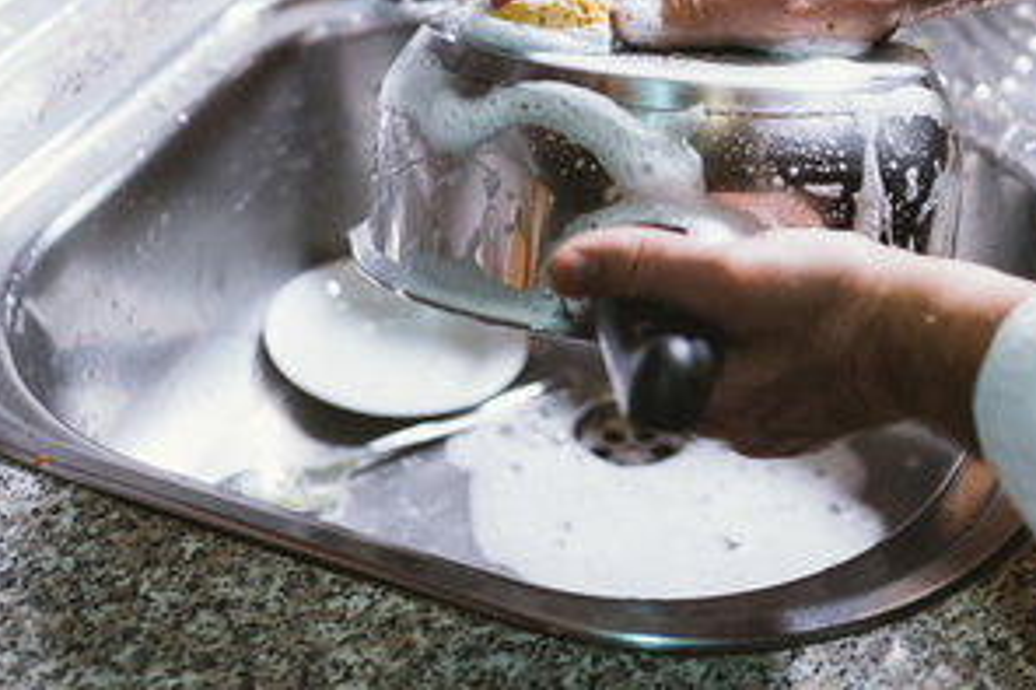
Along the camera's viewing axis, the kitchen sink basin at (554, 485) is 103 centimeters out.
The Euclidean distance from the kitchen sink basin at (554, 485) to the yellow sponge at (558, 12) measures 23 centimeters.
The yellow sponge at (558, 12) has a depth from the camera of 87 centimeters.
